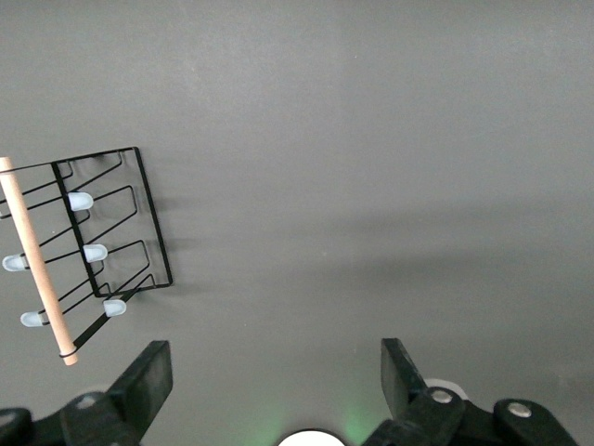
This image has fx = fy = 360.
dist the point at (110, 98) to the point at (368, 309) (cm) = 51.1
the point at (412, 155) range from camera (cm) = 53.3
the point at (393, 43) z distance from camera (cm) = 49.3
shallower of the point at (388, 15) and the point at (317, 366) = point at (388, 15)
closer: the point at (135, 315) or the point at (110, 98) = point at (110, 98)
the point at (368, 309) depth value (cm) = 59.9
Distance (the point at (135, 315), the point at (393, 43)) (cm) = 58.6
